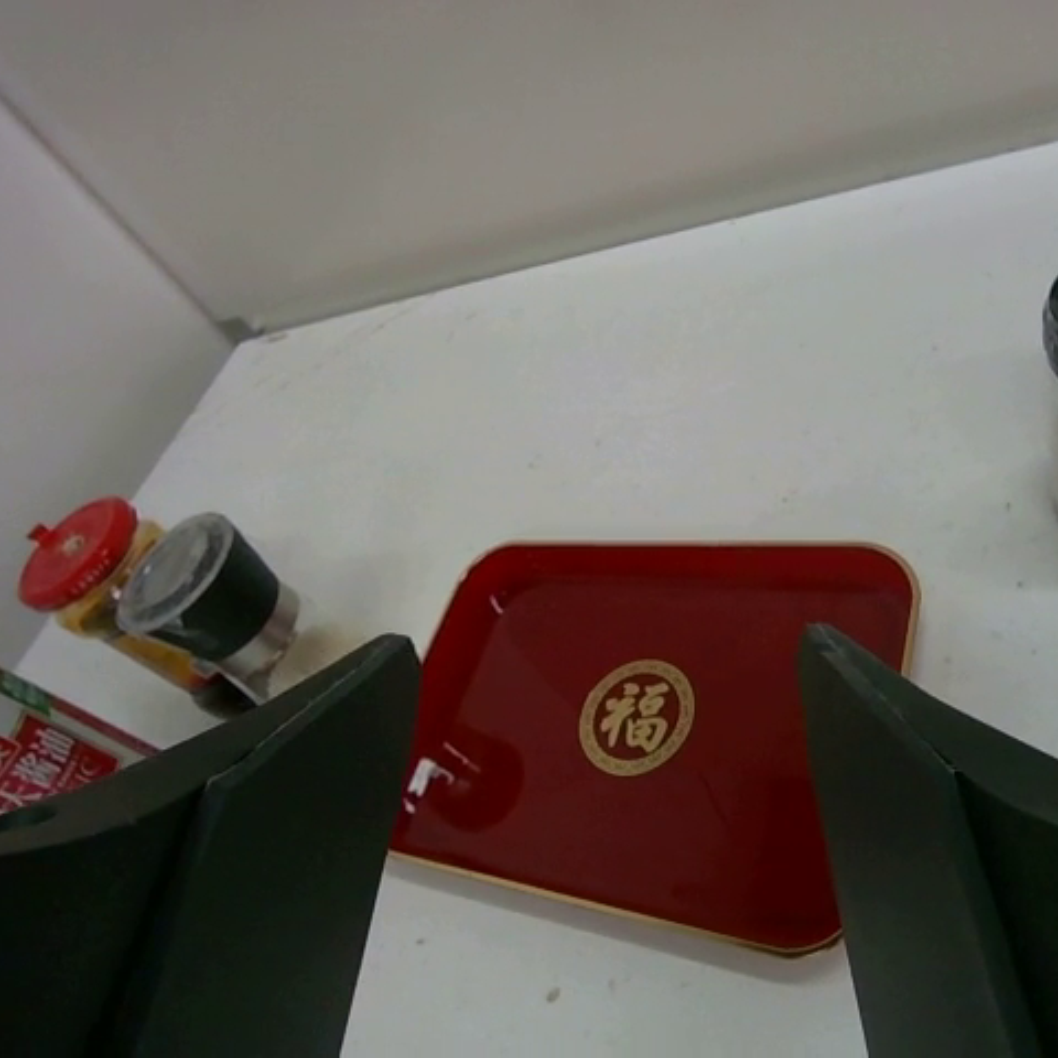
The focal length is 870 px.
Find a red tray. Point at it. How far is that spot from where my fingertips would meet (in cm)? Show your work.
Where the fingertips would meet: pixel (604, 650), depth ≈ 14.9 cm
Red tray: pixel (609, 754), depth ≈ 37.8 cm
Forward = object depth − fingertip depth = 37.8 − 14.9 = 22.9 cm
Right of the fingertips ≈ -0.6 cm
Down from the fingertips ≈ 7.6 cm
Distance = √(forward² + right² + down²) = √(22.9² + (-0.6)² + 7.6²) = 24.1 cm
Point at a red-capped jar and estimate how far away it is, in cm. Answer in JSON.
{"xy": [80, 567], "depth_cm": 40.6}
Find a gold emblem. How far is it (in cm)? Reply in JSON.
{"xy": [638, 715], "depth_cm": 38.4}
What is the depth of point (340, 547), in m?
0.557
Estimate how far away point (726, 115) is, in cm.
58.1
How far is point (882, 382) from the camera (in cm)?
44.6
